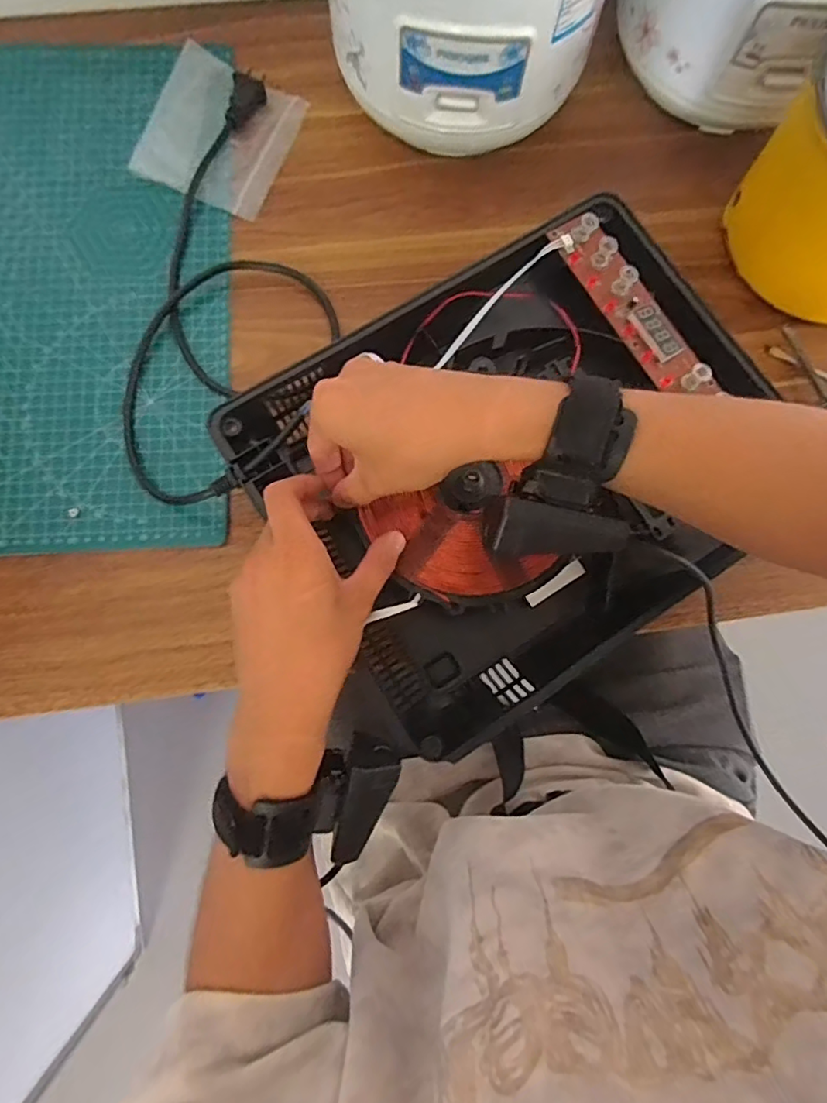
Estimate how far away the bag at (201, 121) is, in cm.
46.8
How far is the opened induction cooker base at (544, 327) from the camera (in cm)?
39.4
